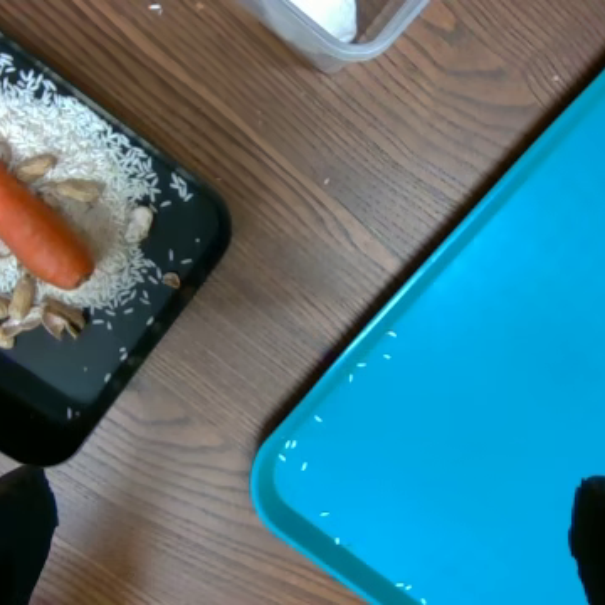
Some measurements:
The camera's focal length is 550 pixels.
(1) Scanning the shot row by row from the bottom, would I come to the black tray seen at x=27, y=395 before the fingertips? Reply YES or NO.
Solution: NO
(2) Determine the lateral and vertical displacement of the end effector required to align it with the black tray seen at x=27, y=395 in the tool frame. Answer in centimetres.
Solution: Left by 17.3cm and down by 12.2cm
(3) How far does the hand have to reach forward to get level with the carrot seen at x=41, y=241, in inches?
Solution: 7.6in
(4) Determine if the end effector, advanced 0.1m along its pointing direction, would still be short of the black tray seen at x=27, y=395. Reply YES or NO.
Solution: YES
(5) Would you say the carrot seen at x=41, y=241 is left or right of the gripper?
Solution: Left
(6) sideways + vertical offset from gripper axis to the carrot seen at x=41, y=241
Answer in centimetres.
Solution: Left by 14.0cm and down by 2.1cm
